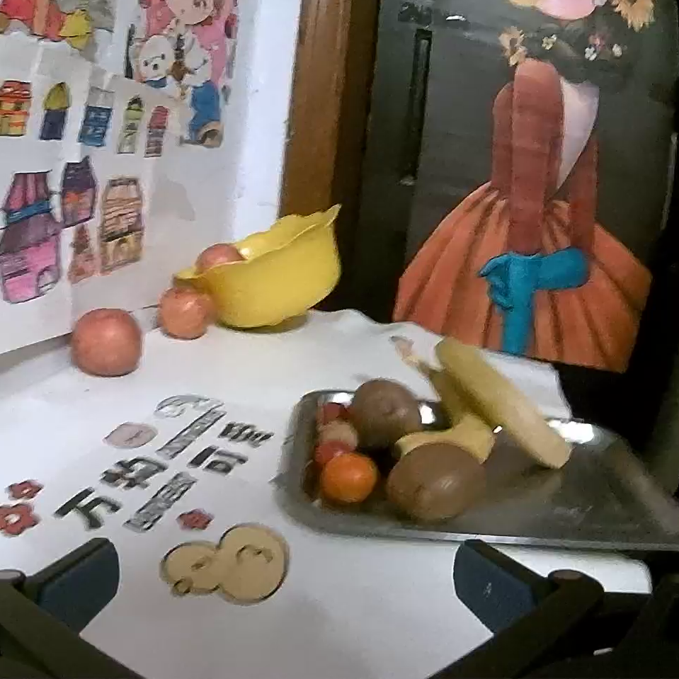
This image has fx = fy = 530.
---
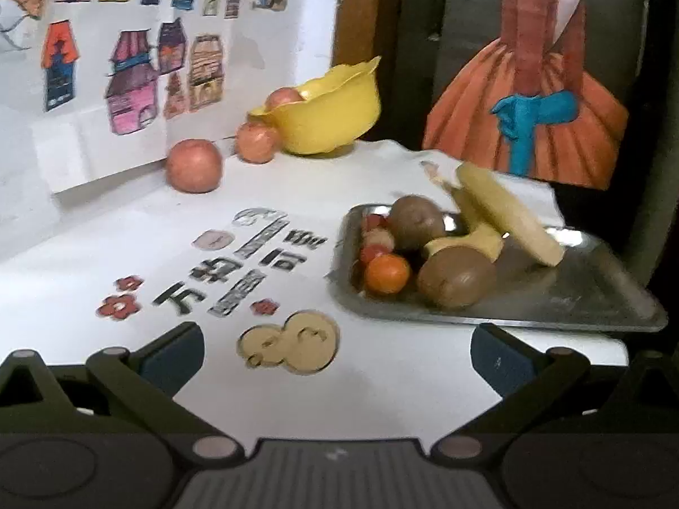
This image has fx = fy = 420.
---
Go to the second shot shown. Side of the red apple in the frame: left.
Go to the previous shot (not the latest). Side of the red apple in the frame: left.
